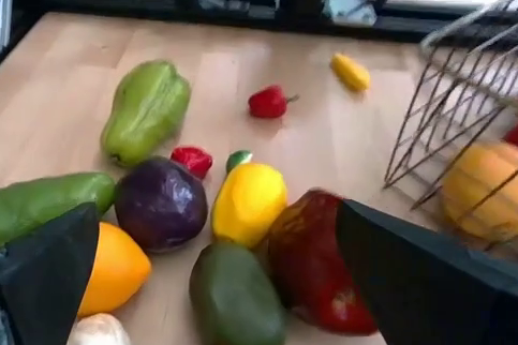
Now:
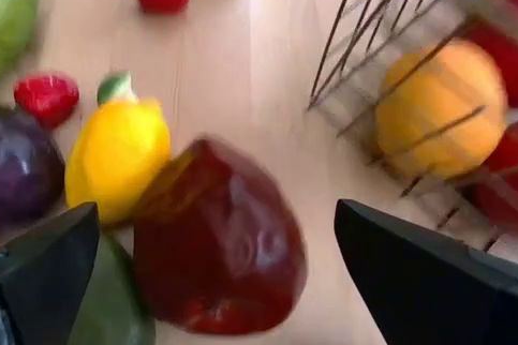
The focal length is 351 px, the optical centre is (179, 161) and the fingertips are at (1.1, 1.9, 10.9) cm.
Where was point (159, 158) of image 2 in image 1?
[280, 203]
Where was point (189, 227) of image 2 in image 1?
[311, 246]
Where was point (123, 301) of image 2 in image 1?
[268, 293]
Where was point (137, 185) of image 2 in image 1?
[266, 220]
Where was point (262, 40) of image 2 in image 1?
[341, 141]
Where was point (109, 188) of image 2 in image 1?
[250, 218]
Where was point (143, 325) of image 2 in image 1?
[284, 314]
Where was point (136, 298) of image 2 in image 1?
[278, 294]
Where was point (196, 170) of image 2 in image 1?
[312, 208]
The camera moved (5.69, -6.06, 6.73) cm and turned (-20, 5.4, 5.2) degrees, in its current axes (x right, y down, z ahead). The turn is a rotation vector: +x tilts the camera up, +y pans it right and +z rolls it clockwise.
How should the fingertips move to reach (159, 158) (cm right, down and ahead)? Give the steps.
Match in image 1: (280, 203)
Lens distortion: small
Corrected for the turn = (280, 203) rotated by (20, -5.4, -5.2) degrees = (244, 71)
Shift in y = 71 - 158 = -87 px
Pixels from centre = 71 - 161 = -90 px
Depth = (focal length * move down - pixels from centre * move ahead) / shift = (351 * (-6.06) - (-90) * 6.73) / (-87) = (-2127.06 - (-605.7)) / (-87) = -1521.36 / (-87) = 17.5 cm
Right of the camera = (x - centre x) * depth / focal length = (159 - 179) * 17.5 / 351 = -1.0 cm
Down from the camera = (y - centre y) * depth / focal length = (158 - 161) * 17.5 / 351 = -0.1 cm
Offset = (right, down, depth) - fingertips = (-1.0, -0.1, 17.5) - (1.1, 1.9, 10.9) = (-2.1, -2.0, 6.6) cm
Between the fingers? no
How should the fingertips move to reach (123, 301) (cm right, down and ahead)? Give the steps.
Match in image 1: (268, 293)
Lens distortion: small
Corrected for the turn = (268, 293) rotated by (20, -5.4, -5.2) degrees = (234, 157)
Shift in y = 157 - 301 = -144 px
Pixels from centre = 157 - 161 = -4 px
Depth = (focal length * move down - pixels from centre * move ahead) / shift = (351 * (-6.06) - (-4) * 6.73) / (-144) = (-2127.06 - (-26.92)) / (-144) = -2100.14 / (-144) = 14.6 cm
Right of the camera = (x - centre x) * depth / focal length = (123 - 179) * 14.6 / 351 = -2.3 cm
Down from the camera = (y - centre y) * depth / focal length = (301 - 161) * 14.6 / 351 = 5.8 cm
Offset = (right, down, depth) - fingertips = (-2.3, 5.8, 14.6) - (1.1, 1.9, 10.9) = (-3.4, 3.9, 3.7) cm
Between the fingers? no
